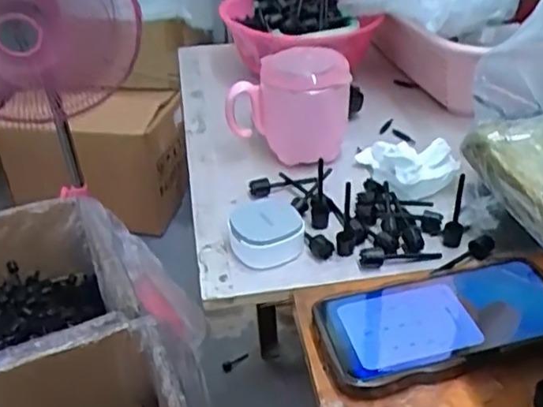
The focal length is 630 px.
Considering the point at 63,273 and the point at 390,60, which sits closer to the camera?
the point at 390,60

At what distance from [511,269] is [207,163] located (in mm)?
295

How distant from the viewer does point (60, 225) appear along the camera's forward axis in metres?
1.056

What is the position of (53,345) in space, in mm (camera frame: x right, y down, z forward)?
(-260, 170, 767)

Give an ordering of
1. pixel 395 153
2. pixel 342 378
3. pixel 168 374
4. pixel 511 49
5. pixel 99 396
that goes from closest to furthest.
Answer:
pixel 342 378
pixel 511 49
pixel 395 153
pixel 168 374
pixel 99 396

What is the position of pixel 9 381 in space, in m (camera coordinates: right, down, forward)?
(-0.304, 0.207, 0.751)

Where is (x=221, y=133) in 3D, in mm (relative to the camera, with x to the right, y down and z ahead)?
(-51, -71, 642)

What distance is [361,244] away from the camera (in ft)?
1.606

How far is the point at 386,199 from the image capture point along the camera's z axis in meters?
0.525

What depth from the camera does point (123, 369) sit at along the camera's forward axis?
0.832m

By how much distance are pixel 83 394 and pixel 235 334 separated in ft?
1.937

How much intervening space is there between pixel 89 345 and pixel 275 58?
431 millimetres

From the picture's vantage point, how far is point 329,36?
67.9cm

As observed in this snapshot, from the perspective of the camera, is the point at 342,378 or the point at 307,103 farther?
the point at 307,103

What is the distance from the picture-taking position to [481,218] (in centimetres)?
49.2

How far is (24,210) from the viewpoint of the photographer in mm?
1022

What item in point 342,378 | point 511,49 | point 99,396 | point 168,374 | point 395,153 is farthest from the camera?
point 99,396

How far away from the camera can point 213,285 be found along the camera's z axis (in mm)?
466

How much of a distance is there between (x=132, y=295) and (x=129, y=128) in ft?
2.948

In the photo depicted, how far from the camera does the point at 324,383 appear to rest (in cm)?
38.7

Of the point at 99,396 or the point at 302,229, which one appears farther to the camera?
the point at 99,396

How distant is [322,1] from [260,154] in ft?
0.674

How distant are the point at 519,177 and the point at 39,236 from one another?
90.2cm
